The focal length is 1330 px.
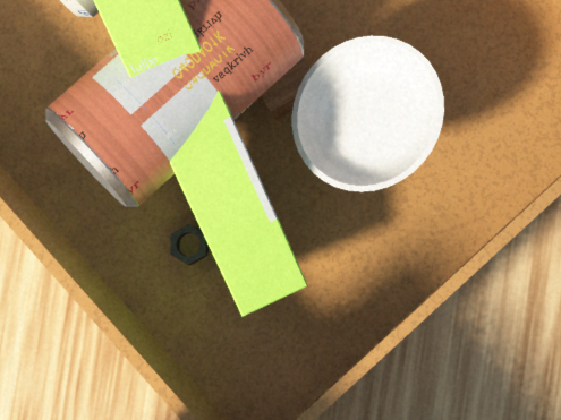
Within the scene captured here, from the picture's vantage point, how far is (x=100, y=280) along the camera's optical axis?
0.729 meters

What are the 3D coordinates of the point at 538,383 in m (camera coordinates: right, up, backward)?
(0.140, -0.094, -0.715)

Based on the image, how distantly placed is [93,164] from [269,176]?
5.01 inches

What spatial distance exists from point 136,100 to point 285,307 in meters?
0.156

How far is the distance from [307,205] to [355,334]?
0.075m

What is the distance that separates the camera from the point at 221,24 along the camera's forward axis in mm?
645

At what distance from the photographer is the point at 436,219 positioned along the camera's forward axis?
0.723 m

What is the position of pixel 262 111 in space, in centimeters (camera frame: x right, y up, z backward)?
(-1.0, 5.5, -73.6)

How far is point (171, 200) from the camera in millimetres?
737

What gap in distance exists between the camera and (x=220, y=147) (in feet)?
2.147

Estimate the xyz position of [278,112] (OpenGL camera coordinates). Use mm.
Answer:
(-1, 53, -717)

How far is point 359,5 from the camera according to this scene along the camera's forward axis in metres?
0.736

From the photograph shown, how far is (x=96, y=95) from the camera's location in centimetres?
64.0

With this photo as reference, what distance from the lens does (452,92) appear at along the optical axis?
72.8 cm

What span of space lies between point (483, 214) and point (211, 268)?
0.499 ft

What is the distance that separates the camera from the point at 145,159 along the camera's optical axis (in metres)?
0.642
